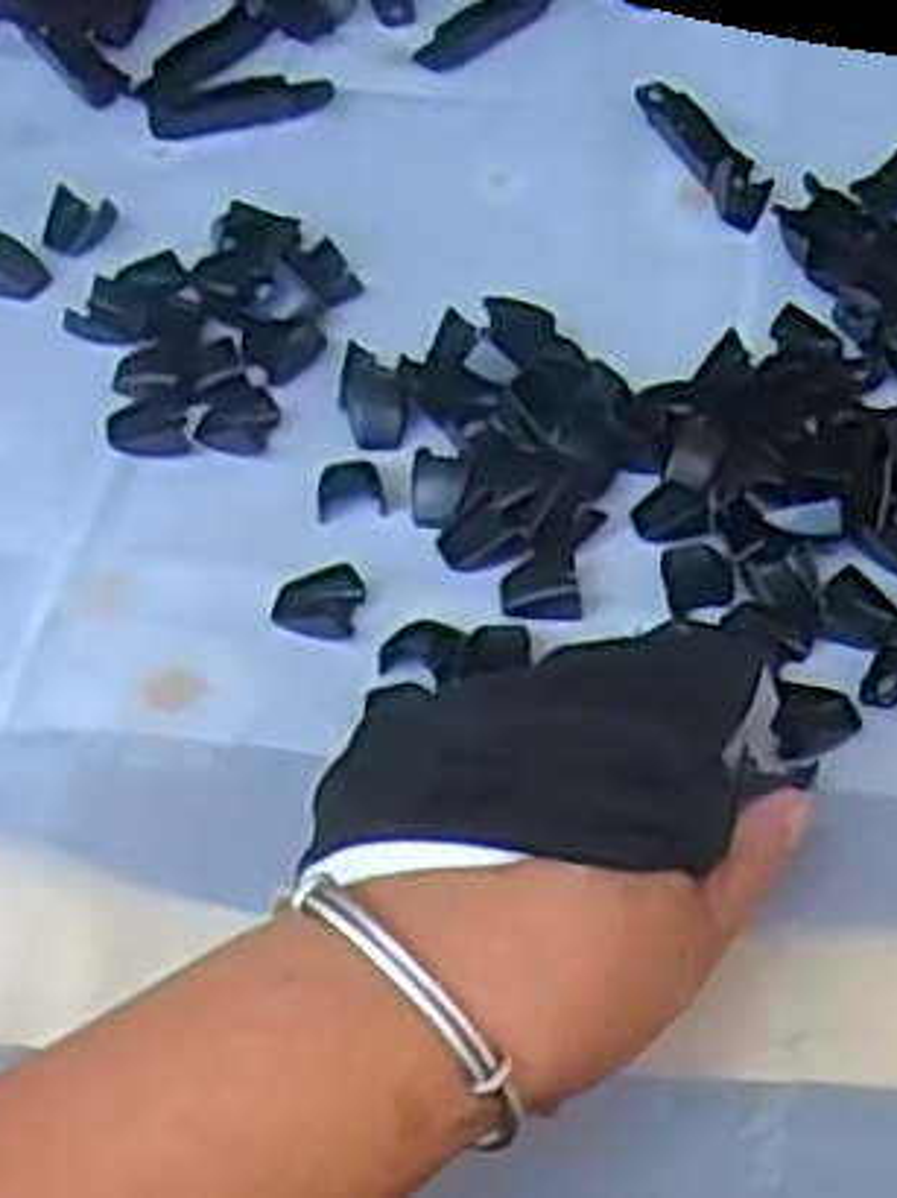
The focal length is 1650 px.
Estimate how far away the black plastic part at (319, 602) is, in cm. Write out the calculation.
Edge pixels: (273, 602), (365, 602)
Actual span ≈ 2.5 cm
Apparent span = 365 − 273 = 92 px
Distance = focal length × actual span / apparent span = 1650 × 2.5 / 92 = 44.8 cm
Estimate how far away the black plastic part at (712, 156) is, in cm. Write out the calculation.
Edge pixels: (636, 87), (761, 217)
Actual span ≈ 6.4 cm
Apparent span = √((761 − 636)² + (217 − 87)²) = 180 px
Distance = focal length × actual span / apparent span = 1650 × 6.4 / 180 = 58.7 cm
